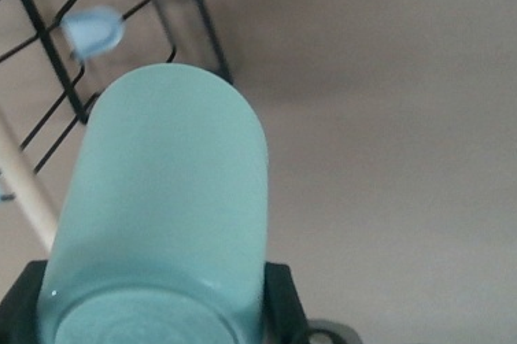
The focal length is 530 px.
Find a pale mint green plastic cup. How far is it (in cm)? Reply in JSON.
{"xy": [152, 299], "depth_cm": 12.1}
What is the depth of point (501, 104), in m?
0.367
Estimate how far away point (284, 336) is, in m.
0.119
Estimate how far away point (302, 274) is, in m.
0.483
